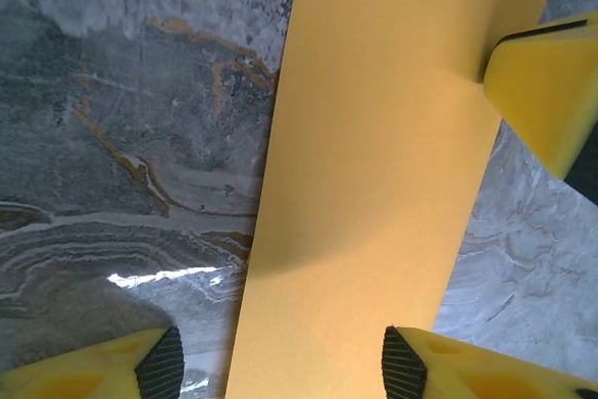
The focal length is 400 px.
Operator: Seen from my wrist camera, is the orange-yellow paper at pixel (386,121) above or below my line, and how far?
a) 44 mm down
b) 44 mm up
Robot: b
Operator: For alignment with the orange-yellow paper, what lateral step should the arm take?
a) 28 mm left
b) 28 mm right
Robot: b
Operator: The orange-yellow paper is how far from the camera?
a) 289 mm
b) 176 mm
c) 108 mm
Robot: c
